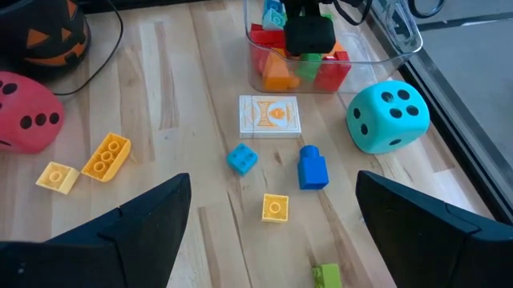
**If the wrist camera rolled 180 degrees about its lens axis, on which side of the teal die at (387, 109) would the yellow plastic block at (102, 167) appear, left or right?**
right

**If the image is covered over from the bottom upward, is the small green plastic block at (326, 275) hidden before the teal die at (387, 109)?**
yes

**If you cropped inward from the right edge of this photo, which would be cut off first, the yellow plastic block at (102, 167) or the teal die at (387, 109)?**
the teal die

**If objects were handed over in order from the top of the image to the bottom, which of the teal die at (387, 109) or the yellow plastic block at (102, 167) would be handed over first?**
the teal die

